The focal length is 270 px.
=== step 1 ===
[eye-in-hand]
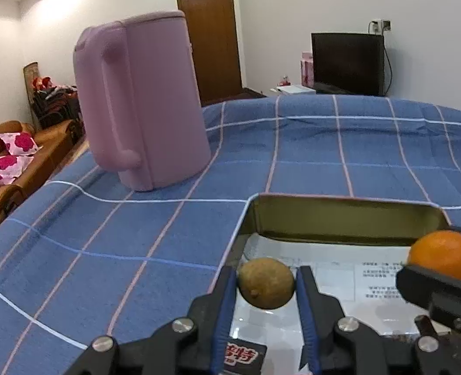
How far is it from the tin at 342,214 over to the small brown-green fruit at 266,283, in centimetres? Around 10.6 centimetres.
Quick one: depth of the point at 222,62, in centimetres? Somewhere near 403.4 centimetres.
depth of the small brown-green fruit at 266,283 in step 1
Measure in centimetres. Close to 11.1 centimetres.
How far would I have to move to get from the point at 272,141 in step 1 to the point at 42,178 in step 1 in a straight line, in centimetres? The distance is about 229.4 centimetres.
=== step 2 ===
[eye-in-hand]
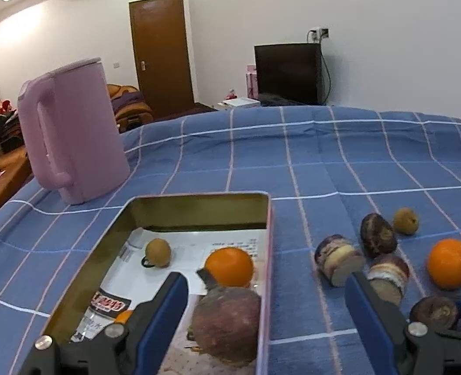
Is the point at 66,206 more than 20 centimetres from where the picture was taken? yes
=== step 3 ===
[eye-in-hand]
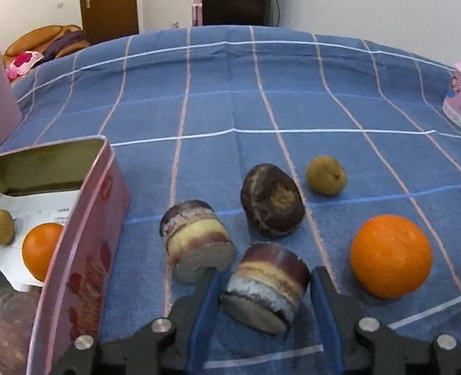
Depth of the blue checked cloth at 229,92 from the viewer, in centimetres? Maybe 30.3 centimetres.
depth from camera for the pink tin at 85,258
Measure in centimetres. Close to 11.4 centimetres.
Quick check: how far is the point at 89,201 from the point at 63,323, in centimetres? Somewhere around 6.3 centimetres.
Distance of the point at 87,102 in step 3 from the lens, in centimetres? Looks like 30.8 centimetres.
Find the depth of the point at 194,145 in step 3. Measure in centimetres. Maybe 22.4 centimetres.
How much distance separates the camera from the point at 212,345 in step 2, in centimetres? Depth: 13.3 centimetres.
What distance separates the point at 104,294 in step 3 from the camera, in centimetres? 12.7 centimetres from the camera.
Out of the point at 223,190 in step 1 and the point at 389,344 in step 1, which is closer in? The nearer one is the point at 389,344 in step 1.
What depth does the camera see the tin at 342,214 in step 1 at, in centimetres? Close to 18.8 centimetres.
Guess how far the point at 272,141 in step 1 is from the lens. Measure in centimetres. I'd estimate 38.1 centimetres.
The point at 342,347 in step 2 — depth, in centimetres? Somewhere near 14.4 centimetres.
